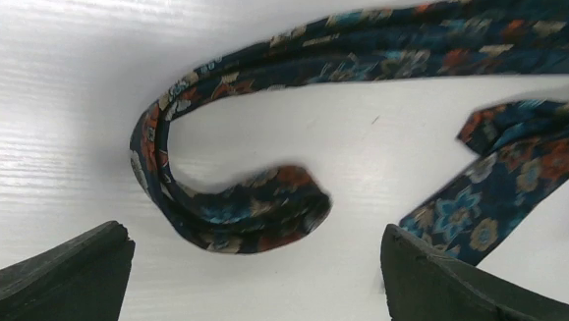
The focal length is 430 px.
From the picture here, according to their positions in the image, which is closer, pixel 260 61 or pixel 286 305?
pixel 260 61

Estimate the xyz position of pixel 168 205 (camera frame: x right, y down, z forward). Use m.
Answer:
(-0.059, 0.023, 0.212)

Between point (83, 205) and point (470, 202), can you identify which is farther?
point (470, 202)

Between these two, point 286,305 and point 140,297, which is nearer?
point 140,297

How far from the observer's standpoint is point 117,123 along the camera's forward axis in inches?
8.53

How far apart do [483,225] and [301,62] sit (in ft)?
0.63

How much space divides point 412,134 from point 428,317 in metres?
0.19

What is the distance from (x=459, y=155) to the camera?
30.0 cm

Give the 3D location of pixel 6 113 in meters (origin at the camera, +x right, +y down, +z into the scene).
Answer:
(-0.133, -0.023, 0.198)

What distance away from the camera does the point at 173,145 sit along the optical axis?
23.0cm

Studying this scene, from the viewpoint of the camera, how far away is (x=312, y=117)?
25.4cm

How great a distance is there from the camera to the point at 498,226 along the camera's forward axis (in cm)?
31.8

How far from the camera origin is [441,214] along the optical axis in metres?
0.30

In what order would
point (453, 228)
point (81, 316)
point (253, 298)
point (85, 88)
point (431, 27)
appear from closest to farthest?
point (81, 316) < point (85, 88) < point (431, 27) < point (253, 298) < point (453, 228)

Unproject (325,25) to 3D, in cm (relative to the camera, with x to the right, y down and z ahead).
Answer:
(2.0, -6.7, 21.7)

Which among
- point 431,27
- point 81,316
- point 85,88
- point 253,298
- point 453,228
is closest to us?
point 81,316

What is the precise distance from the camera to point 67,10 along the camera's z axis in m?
0.20

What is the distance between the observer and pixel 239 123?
0.24 meters

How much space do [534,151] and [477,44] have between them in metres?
0.10

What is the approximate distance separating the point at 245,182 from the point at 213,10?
9.5cm

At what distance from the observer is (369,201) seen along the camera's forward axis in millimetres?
284

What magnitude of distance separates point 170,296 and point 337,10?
0.19 meters
